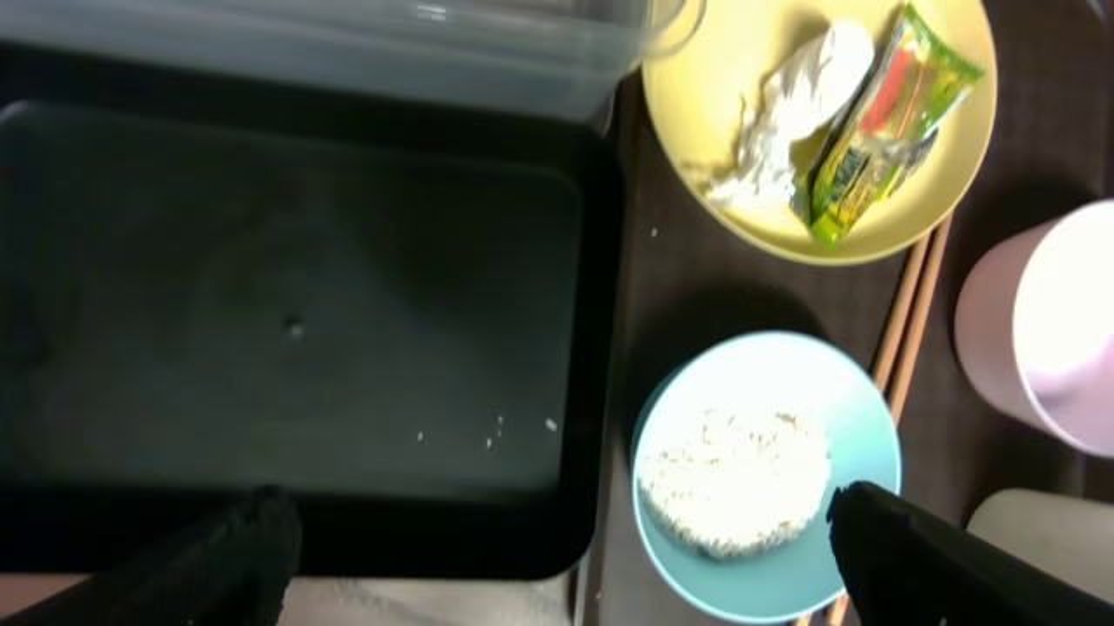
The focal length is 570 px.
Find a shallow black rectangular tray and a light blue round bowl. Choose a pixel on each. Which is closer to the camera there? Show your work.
Shallow black rectangular tray: pixel (310, 263), depth ~ 24.7 cm
Light blue round bowl: pixel (768, 371), depth ~ 27.7 cm
Compare the depths: 24.7 < 27.7
Closer: shallow black rectangular tray
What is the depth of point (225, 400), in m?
0.241
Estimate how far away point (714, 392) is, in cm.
27.4
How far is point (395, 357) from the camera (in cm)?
25.2
